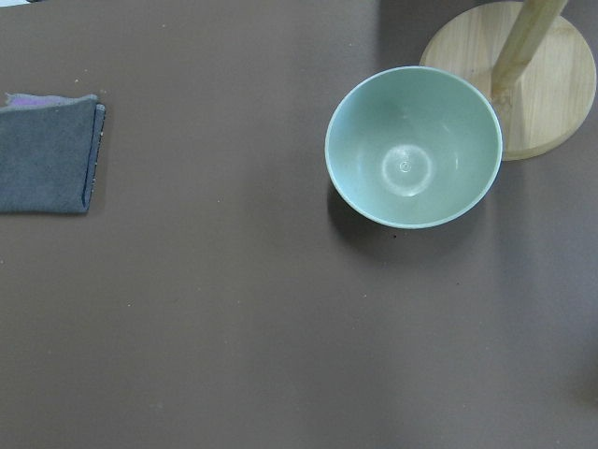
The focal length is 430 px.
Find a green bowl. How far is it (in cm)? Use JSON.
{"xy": [414, 140], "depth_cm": 38.5}
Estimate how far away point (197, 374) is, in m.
0.387
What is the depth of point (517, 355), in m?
0.345
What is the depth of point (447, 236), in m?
0.373
